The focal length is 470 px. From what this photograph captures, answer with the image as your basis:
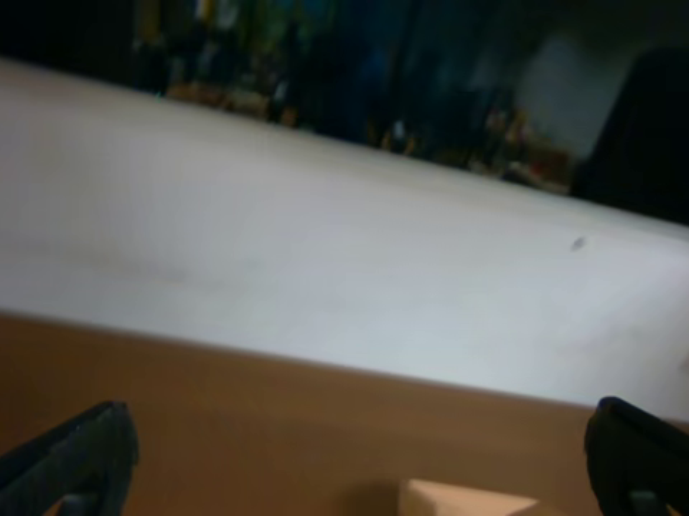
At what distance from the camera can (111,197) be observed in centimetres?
72.1

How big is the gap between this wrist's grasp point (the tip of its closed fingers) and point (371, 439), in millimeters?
671

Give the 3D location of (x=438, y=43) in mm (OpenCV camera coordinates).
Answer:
(138, -314, 674)

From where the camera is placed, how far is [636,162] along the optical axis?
74.7 centimetres

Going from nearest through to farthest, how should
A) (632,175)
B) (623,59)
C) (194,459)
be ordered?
(194,459) → (623,59) → (632,175)

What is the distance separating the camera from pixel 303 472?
0.636 metres

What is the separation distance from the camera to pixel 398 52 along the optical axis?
677mm

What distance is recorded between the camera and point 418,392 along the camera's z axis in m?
0.852

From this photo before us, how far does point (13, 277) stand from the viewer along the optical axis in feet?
2.517

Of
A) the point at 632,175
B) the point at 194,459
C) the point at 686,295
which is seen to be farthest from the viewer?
the point at 686,295

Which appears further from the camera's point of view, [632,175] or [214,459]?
[632,175]

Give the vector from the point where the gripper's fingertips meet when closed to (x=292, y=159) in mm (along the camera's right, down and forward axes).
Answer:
(-82, -182, 612)

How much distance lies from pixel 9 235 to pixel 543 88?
0.853m

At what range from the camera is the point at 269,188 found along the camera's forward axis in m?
0.723

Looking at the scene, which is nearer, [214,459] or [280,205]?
[214,459]

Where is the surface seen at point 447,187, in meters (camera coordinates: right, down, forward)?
(0.163, -0.112, 0.732)

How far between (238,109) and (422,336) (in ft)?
1.613

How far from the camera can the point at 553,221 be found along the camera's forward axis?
76.3 centimetres

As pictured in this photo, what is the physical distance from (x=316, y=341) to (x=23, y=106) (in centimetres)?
56.3

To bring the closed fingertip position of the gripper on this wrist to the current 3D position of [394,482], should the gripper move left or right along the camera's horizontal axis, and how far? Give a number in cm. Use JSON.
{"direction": "right", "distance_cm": 6.6}

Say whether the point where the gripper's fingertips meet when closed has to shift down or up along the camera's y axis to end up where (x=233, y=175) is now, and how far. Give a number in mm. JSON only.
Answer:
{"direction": "up", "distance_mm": 158}

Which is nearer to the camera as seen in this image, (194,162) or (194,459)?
(194,459)

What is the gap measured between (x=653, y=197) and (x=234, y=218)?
70.6 cm

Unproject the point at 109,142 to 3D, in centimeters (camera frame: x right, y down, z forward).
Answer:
(-33.9, -16.7, 69.0)

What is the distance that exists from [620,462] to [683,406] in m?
1.129

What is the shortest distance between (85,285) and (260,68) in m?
0.451

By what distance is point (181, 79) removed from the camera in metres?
0.684
